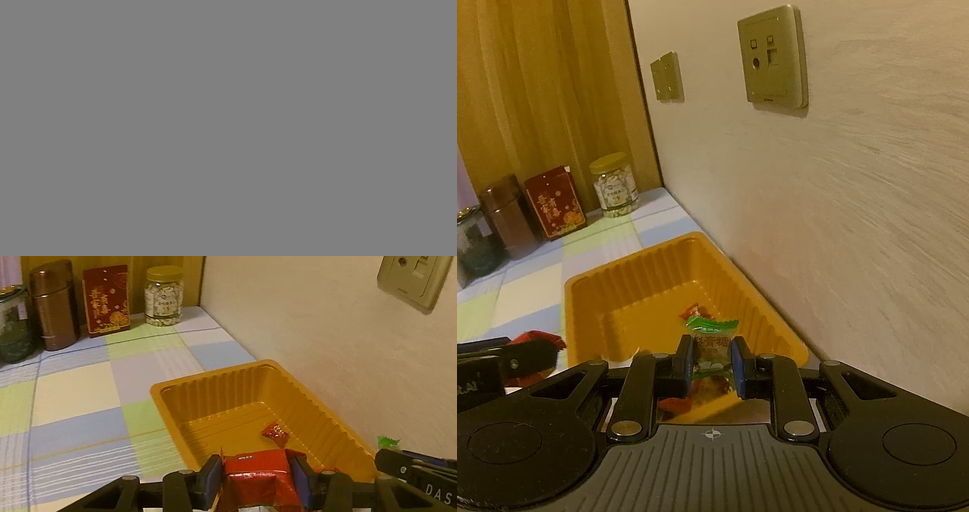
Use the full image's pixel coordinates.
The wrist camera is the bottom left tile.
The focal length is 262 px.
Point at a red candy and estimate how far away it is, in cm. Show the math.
Location: (274, 432)
Endpoints: (266, 426), (287, 441)
Apparent size = sqrt((287 - 266)^2 + (441 - 426)^2) = 26 px
Actual size ≈ 3.8 cm
Distance from the camera = focal length * actual size / apparent size = 262 * 3.8 / 26 = 38.3 cm
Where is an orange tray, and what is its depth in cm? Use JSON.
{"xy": [209, 386], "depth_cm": 37.8}
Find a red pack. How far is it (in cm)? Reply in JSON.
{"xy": [261, 477], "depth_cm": 13.5}
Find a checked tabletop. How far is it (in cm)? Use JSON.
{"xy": [73, 393], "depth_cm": 37.9}
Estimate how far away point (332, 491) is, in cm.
8.7
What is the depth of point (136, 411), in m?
0.380
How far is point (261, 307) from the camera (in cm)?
50.0
